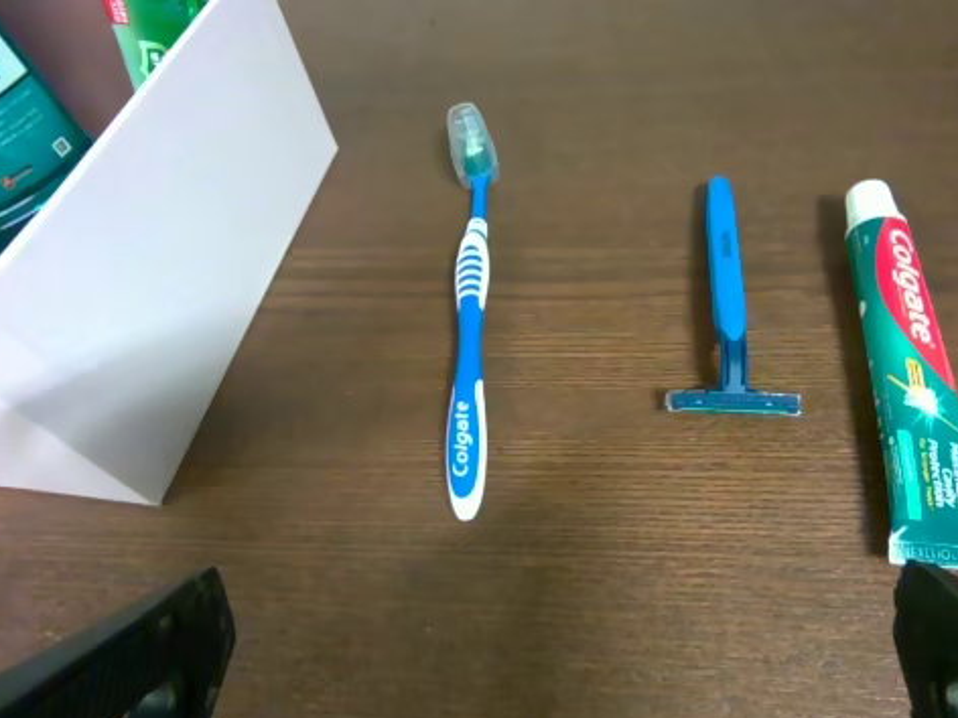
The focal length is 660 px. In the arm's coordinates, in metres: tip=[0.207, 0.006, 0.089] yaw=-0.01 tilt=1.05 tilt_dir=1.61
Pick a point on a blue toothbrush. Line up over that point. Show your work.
Blue toothbrush: at (473, 345)
Spot straight below the gripper: (577, 708)
Gap right in the image: about -0.034 m
Gap up in the image: about 0.116 m
Image right, in the arm's axes = (cos(yaw), sin(yaw)) = (cos(-0.01), sin(-0.01)) = (1.000, -0.010)
Image up, in the arm's axes = (-sin(yaw), cos(yaw)) = (0.010, 1.000)
Move = gap right * image right + gap up * image up = -0.034 * (1.000, -0.010) + 0.116 * (0.010, 1.000) = (-0.033, 0.116) m
Target = tip + move = (0.207, 0.006) + (-0.033, 0.116) = (0.174, 0.122) m
Distance to move = sqrt((-0.033)^2 + 0.116^2) = 0.121 m
Already lined up (within 0.02 m)? 0.121 >= 0.02, so no
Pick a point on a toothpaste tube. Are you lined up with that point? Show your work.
Toothpaste tube: at (918, 386)
Spot straight below the gripper: (577, 708)
Gap right in the image: about 0.110 m
Gap up in the image: about 0.087 m
Image right, in the arm's axes = (cos(yaw), sin(yaw)) = (cos(-0.01), sin(-0.01)) = (1.000, -0.010)
Image up, in the arm's axes = (-sin(yaw), cos(yaw)) = (0.010, 1.000)
Move = gap right * image right + gap up * image up = 0.110 * (1.000, -0.010) + 0.087 * (0.010, 1.000) = (0.111, 0.086) m
Target = tip + move = (0.207, 0.006) + (0.111, 0.086) = (0.318, 0.092) m
Distance to move = sqrt(0.111^2 + 0.086^2) = 0.140 m
Lined up (within 0.02 m)? 0.140 >= 0.02, so no
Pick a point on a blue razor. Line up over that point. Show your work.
Blue razor: at (725, 305)
Spot straight below the gripper: (577, 708)
Gap right in the image: about 0.056 m
Gap up in the image: about 0.124 m
Image right, in the arm's axes = (cos(yaw), sin(yaw)) = (cos(-0.01), sin(-0.01)) = (1.000, -0.010)
Image up, in the arm's axes = (-sin(yaw), cos(yaw)) = (0.010, 1.000)
Move = gap right * image right + gap up * image up = 0.056 * (1.000, -0.010) + 0.124 * (0.010, 1.000) = (0.057, 0.123) m
Target = tip + move = (0.207, 0.006) + (0.057, 0.123) = (0.264, 0.129) m
Distance to move = sqrt(0.057^2 + 0.123^2) = 0.136 m
Already lined up (within 0.02 m)? 0.136 >= 0.02, so no
